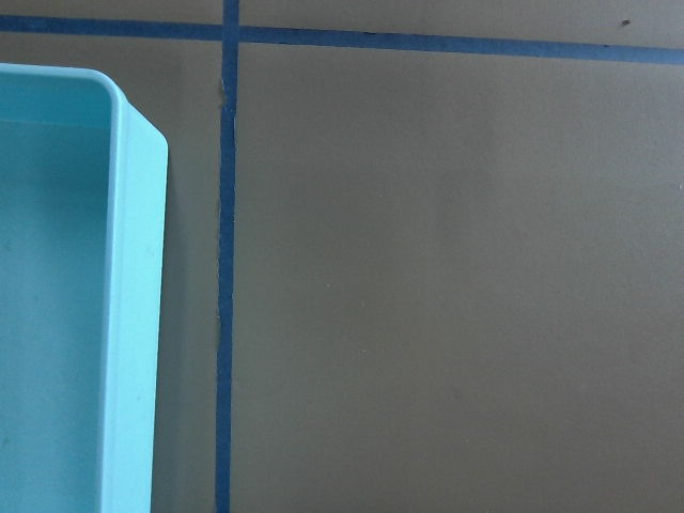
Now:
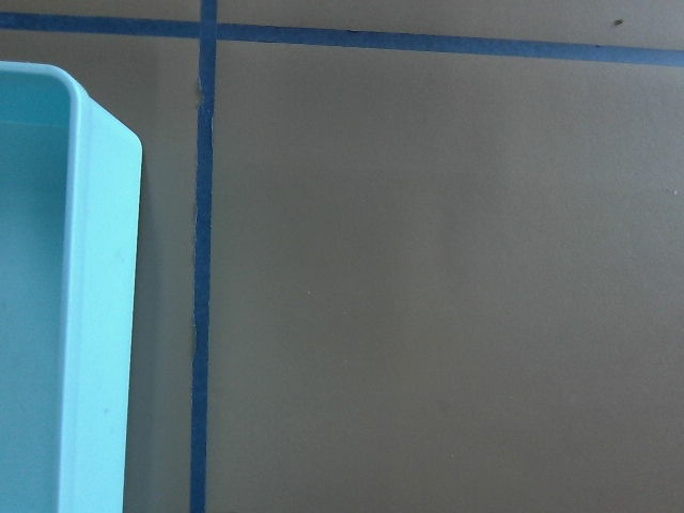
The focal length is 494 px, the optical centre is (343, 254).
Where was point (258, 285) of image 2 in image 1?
[279, 278]
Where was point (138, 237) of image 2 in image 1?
[164, 233]
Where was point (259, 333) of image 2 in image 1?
[280, 324]
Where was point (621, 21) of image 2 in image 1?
[628, 22]
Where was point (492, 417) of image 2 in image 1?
[504, 404]
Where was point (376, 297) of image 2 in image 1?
[393, 289]
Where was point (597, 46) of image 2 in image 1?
[606, 45]
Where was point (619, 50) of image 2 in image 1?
[626, 49]
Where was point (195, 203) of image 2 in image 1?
[218, 199]
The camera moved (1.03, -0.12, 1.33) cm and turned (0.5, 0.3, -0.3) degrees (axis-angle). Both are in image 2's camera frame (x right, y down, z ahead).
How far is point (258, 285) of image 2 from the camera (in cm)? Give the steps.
Match in image 1: (279, 278)
Lens distortion: small
With the camera's turn undone = (279, 278) rotated by (-0.5, -0.3, 0.3) degrees = (276, 282)
Shift in x = 276 − 258 = 18 px
Pixels from centre = 276 − 343 = -67 px
Depth = (focal length × move right − pixels from centre × move ahead) / shift = (494 × 1.03 − (-67) × 1.33) / 18 = (508.82 − (-89.11)) / 18 = 597.93 / 18 = 33.2 cm
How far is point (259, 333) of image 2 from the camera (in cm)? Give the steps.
Match in image 1: (280, 324)
Lens distortion: small
With the camera's turn undone = (280, 324) rotated by (-0.5, -0.3, 0.3) degrees = (277, 328)
Shift in x = 277 − 259 = 18 px
Pixels from centre = 277 − 343 = -66 px
Depth = (focal length × move right − pixels from centre × move ahead) / shift = (494 × 1.03 − (-66) × 1.33) / 18 = (508.82 − (-87.78)) / 18 = 596.6 / 18 = 33.1 cm
